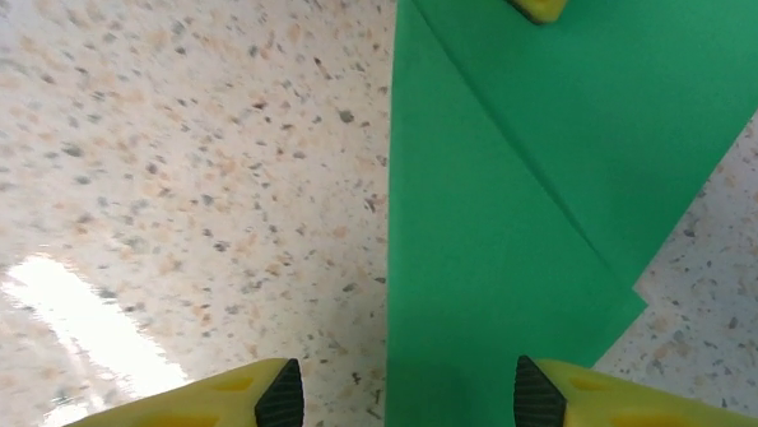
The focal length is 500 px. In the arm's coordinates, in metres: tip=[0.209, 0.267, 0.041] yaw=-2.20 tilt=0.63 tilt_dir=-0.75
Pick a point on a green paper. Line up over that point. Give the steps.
Green paper: pixel (622, 101)
Going straight down, the gripper lands at: (398, 359)
Offset right in the image ≈ 0.063 m
Offset up in the image ≈ 0.067 m
Image right, in the arm's axes = (cos(yaw), sin(yaw)) = (cos(-2.20), sin(-2.20)) = (-0.589, -0.808)
Image up, in the arm's axes = (-sin(yaw), cos(yaw)) = (0.808, -0.589)
Move = offset right × image right + offset up × image up = 0.063 × (-0.589, -0.808) + 0.067 × (0.808, -0.589) = (0.017, -0.090) m
Goal = tip + move = (0.209, 0.267) + (0.017, -0.090) = (0.226, 0.177) m
Length of the move = √(0.017² + (-0.090)²) = 0.092 m
Lined up before the move (within 0.02 m)? 0.092 ≥ 0.02, so no
